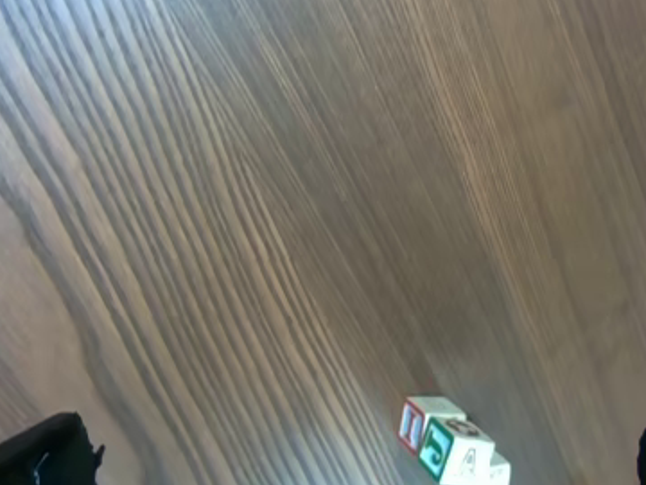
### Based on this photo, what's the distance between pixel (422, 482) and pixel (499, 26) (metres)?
0.307 metres

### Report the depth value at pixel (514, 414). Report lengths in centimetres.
41.2 centimetres

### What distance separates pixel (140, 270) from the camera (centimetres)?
31.4 centimetres

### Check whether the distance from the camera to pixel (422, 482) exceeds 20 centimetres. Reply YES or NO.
YES

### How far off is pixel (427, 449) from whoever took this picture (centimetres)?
34.6 centimetres

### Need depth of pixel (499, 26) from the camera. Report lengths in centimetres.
36.0 centimetres

